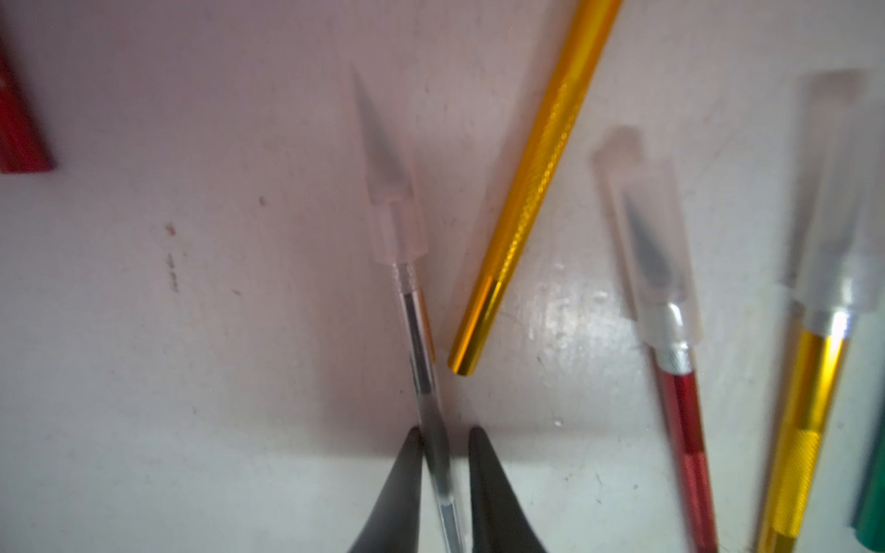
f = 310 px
Query: I need to point straight at the silver knife at 421,344. How much left/right, how much up/down? No need to be exact.
Result: Just 1 cm to the left and 3 cm up.
